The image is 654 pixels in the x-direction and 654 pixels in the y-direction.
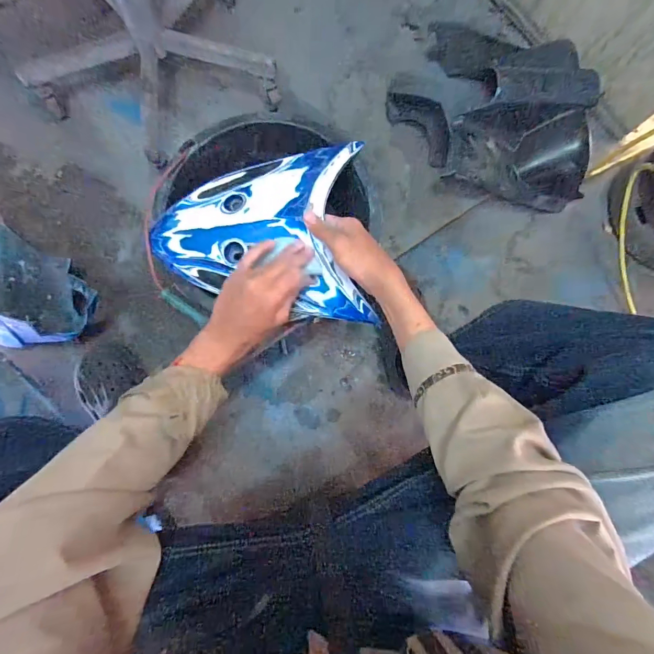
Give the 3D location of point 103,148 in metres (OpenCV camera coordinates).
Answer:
(-0.510, -0.407, 0.885)

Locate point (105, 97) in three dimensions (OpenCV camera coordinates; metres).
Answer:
(-0.493, -0.512, 0.866)

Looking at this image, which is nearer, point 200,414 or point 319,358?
point 200,414

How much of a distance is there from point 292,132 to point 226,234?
200 millimetres

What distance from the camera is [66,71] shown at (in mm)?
821

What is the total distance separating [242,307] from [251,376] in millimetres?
369

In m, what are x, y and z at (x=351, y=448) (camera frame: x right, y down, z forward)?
(0.049, 0.243, 0.776)

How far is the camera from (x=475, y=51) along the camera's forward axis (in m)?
0.852

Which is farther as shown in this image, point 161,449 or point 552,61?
point 552,61

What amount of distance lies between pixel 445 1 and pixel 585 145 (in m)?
0.567

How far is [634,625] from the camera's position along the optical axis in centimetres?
21.9

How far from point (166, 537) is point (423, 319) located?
33.2 cm

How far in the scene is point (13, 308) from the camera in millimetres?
768

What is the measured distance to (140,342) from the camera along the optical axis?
2.543 ft

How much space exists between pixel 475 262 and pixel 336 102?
48.1 centimetres

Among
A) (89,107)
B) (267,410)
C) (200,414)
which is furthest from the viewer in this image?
(89,107)

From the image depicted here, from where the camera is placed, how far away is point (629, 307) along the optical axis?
31.27 inches

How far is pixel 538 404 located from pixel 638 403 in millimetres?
92

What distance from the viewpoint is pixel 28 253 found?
2.680ft

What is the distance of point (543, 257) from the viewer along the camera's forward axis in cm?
85.2

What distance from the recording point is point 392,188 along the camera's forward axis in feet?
2.769

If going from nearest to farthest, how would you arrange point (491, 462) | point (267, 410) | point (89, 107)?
point (491, 462) → point (267, 410) → point (89, 107)
